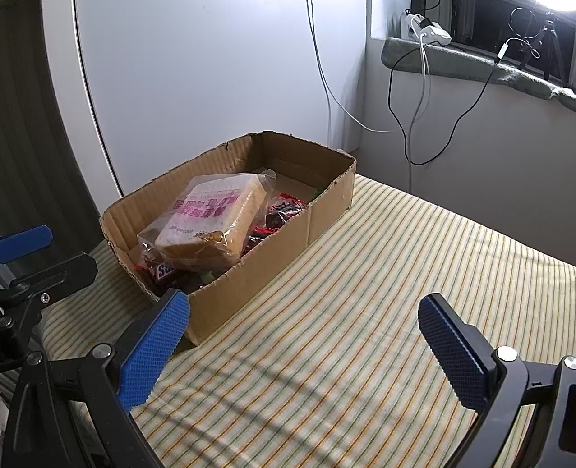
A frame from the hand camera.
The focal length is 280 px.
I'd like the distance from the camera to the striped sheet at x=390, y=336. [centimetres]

21.1 centimetres

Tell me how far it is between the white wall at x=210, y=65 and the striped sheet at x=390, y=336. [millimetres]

389 millimetres

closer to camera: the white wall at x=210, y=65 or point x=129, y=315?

point x=129, y=315

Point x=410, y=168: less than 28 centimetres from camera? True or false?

false

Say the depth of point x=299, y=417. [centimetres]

16.6 centimetres

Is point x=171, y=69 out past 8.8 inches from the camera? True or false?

true

